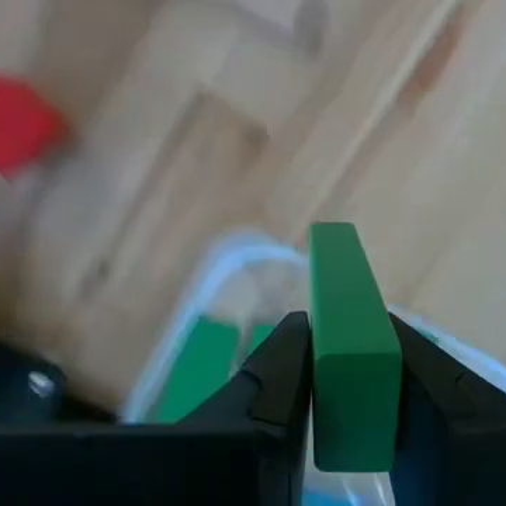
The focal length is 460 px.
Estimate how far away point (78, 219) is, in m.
0.229
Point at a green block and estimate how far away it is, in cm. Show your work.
Position in the image: (356, 339)
Opposite edges: (314, 348), (399, 346)
Size in pixels = sqrt((399 - 314)^2 + (348 - 346)^2) = 85 px
Physical size ≈ 1.4 cm
Distance from the camera = focal length * physical size / size in pixels = 460 * 1.4 / 85 = 7.6 cm
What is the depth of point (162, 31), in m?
0.214
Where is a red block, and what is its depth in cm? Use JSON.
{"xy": [6, 121], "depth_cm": 18.6}
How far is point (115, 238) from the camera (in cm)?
23.6
